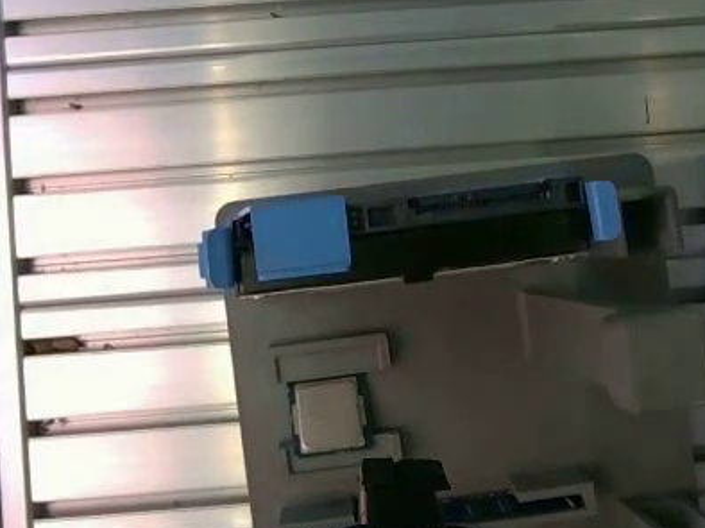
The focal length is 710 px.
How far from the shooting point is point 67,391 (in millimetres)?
354

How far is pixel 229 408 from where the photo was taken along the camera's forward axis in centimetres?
35.5

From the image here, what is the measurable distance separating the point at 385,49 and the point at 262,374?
0.567 ft

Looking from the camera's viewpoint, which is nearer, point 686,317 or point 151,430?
point 686,317

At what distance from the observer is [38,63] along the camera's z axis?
352mm

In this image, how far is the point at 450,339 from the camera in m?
0.348

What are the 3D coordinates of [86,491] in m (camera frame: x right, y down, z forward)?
(-0.131, 0.112, 0.356)

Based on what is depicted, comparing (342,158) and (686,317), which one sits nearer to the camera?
(686,317)

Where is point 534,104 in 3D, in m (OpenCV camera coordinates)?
(0.092, -0.081, 0.355)

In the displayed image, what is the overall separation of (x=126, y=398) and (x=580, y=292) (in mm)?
230

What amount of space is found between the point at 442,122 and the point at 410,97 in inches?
0.81

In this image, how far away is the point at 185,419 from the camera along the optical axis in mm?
356

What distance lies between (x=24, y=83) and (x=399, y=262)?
0.822 ft

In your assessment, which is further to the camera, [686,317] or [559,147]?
[559,147]

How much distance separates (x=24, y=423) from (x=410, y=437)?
191mm

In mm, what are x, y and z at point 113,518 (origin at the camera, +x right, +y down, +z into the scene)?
(-118, 125, 356)

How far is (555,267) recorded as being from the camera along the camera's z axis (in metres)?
0.350

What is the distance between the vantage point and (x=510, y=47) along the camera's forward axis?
0.354 m

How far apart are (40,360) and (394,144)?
0.206 m

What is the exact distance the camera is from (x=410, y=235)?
0.655 feet

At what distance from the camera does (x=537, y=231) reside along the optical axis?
201 mm
